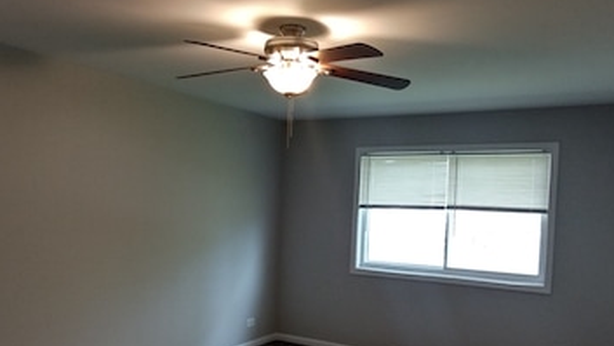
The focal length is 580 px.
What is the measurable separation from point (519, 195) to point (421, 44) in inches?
94.5

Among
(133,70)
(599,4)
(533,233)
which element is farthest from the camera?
(533,233)

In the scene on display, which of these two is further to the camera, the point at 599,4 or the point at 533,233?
the point at 533,233

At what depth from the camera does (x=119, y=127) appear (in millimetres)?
4423

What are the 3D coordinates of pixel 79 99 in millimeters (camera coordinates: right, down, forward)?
(-1589, -501, 4116)

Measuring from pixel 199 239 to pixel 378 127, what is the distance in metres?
2.07

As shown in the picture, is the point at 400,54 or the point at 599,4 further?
the point at 400,54

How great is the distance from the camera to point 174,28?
317cm

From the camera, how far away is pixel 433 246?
18.3 feet

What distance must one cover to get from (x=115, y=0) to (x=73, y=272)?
6.92 feet

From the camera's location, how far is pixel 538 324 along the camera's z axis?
494cm

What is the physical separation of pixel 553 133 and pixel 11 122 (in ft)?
13.6

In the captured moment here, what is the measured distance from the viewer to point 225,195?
552 centimetres

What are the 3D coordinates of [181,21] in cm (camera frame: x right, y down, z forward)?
(-64, -76, 305)

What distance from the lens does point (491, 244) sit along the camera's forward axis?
528 centimetres

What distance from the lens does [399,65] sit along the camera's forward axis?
377cm

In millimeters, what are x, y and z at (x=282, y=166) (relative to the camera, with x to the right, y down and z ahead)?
(-264, -65, 6338)

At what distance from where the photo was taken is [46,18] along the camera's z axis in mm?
3088

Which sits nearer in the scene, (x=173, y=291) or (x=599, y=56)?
(x=599, y=56)

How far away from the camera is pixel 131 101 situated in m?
4.52

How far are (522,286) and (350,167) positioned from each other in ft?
6.62

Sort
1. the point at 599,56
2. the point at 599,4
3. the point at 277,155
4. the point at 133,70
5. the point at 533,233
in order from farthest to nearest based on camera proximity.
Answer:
the point at 277,155, the point at 533,233, the point at 133,70, the point at 599,56, the point at 599,4

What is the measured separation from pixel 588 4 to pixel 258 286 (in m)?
4.24
